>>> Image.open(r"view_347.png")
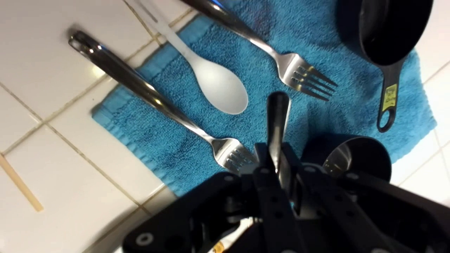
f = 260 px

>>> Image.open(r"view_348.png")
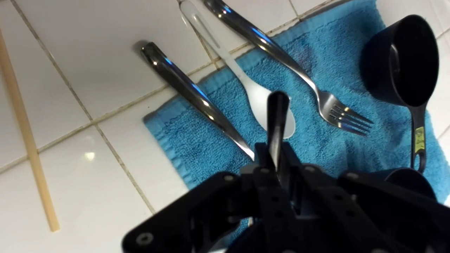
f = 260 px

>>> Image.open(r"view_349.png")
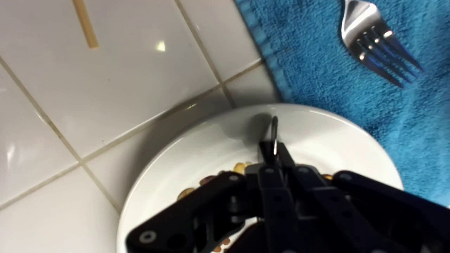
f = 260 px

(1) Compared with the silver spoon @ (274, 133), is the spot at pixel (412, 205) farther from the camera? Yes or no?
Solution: no
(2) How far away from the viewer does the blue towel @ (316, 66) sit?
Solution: Roughly 17.6 cm from the viewpoint.
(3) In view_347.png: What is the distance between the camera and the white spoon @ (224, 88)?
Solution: About 23.3 cm from the camera.
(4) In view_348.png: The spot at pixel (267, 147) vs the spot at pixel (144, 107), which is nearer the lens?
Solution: the spot at pixel (267, 147)
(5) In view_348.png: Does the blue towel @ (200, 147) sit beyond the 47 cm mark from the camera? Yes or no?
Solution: no
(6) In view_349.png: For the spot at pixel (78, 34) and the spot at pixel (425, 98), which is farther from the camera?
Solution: The spot at pixel (425, 98) is farther.
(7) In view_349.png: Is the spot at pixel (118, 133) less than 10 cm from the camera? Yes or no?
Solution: no
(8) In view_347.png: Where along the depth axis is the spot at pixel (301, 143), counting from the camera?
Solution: It's roughly 28.0 cm from the lens.
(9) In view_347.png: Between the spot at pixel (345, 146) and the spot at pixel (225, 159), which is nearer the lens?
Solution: The spot at pixel (225, 159) is closer to the camera.
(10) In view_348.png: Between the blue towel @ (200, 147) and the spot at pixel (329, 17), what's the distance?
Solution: The distance is about 20.3 cm.
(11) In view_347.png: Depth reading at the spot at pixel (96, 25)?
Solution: Estimated at 19.7 cm.
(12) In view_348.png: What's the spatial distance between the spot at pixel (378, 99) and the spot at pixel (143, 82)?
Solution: 25.7 cm
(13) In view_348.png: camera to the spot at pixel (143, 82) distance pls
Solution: 20.8 cm from the camera.
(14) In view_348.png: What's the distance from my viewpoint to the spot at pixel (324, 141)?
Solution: The spot at pixel (324, 141) sits about 26.5 cm away.
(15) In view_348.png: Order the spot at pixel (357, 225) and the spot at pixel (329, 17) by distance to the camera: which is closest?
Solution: Closer: the spot at pixel (357, 225)
